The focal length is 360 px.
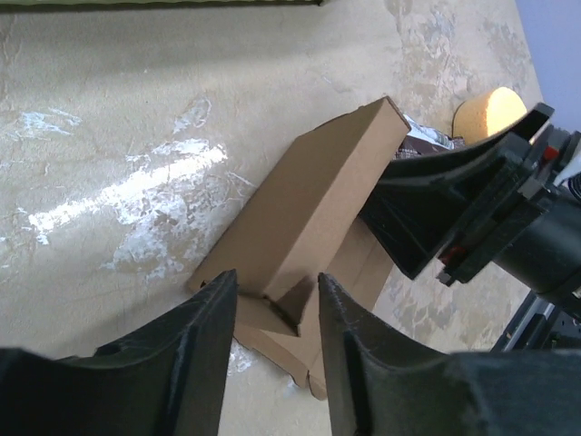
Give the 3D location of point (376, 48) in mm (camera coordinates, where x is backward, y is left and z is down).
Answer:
(-319, -73, -156)

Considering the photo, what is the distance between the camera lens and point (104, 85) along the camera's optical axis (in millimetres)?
188

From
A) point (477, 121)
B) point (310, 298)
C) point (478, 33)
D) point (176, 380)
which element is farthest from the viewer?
point (478, 33)

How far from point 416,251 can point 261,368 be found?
0.12m

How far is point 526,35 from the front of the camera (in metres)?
0.53

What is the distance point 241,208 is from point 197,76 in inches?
3.39

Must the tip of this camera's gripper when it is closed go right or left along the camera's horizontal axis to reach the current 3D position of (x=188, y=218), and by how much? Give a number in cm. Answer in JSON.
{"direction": "left", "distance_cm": 5.5}

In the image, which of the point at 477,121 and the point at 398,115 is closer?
the point at 398,115

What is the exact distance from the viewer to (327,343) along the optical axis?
0.343ft

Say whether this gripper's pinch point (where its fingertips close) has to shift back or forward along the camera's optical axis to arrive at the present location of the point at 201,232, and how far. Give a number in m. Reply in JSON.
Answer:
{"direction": "forward", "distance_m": 0.063}

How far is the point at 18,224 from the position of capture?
0.532 ft

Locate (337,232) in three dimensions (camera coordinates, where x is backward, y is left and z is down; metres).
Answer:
(-0.164, -0.019, 0.005)

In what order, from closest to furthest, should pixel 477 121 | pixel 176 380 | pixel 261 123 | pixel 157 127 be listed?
pixel 176 380 → pixel 157 127 → pixel 261 123 → pixel 477 121

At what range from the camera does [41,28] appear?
0.17 metres

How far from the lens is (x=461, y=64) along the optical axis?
40.2 cm

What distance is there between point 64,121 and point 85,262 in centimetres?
7.2

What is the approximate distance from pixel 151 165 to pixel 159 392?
0.531 feet

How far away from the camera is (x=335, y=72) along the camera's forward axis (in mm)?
287

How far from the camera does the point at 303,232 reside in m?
0.15

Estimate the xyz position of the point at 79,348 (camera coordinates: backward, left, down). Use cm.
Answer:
(-17.1, 10.6, 6.2)

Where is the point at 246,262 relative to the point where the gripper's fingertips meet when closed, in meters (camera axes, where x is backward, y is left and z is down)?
(-0.022, 0.016, -0.004)

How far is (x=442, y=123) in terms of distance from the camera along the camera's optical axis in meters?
0.37

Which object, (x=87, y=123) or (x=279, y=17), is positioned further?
(x=279, y=17)

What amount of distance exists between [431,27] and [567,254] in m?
0.30

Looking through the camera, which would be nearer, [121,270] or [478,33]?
[121,270]

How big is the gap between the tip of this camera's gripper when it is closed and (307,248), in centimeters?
1.9

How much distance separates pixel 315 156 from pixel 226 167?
0.194 feet
